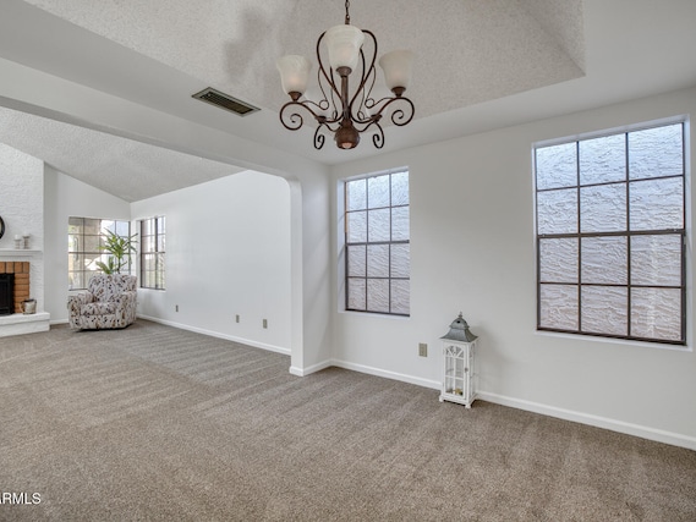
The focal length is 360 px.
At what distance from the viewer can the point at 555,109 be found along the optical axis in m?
2.70

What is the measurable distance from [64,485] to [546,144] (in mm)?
4076

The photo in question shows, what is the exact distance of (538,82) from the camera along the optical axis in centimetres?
234

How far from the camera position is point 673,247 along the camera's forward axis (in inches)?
98.6

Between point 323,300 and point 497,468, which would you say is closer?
point 497,468

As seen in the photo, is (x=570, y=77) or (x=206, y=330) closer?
(x=570, y=77)

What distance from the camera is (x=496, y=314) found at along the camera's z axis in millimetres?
3118

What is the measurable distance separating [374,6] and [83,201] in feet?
24.8

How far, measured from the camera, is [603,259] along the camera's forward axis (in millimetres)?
2753

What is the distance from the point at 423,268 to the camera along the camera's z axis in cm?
355

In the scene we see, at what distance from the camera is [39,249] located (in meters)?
6.52

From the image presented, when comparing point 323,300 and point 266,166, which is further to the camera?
point 323,300

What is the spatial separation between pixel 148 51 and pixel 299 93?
0.95 metres

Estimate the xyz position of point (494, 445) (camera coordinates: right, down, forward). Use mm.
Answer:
(1002, 1262, 2437)

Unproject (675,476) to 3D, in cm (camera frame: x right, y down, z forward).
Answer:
(192, 126, 210)

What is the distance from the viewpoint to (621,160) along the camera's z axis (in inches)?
106

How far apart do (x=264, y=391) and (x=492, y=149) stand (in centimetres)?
305

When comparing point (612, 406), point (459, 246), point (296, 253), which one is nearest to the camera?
point (612, 406)

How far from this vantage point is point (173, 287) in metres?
6.77

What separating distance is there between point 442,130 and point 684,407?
2.66 meters

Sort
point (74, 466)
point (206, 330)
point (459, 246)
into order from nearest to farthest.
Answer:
point (74, 466), point (459, 246), point (206, 330)

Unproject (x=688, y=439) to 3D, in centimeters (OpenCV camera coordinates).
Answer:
(227, 119, 239)

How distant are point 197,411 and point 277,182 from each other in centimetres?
298
